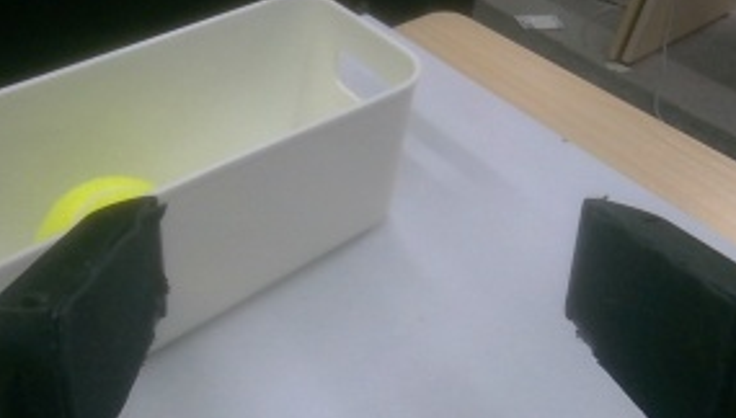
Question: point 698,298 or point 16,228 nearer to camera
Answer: Point 698,298.

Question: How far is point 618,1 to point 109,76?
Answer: ~80 inches.

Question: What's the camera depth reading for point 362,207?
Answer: ~11 inches.

